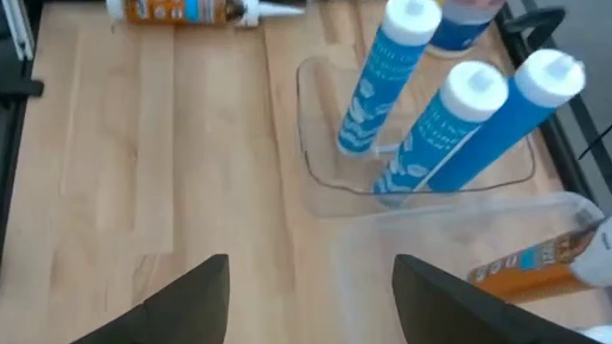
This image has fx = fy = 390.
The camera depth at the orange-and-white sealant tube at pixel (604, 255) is 27 centimetres.
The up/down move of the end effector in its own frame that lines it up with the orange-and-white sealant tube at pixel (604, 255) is 7 centimetres down.
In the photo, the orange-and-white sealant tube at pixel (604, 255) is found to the right of the gripper.
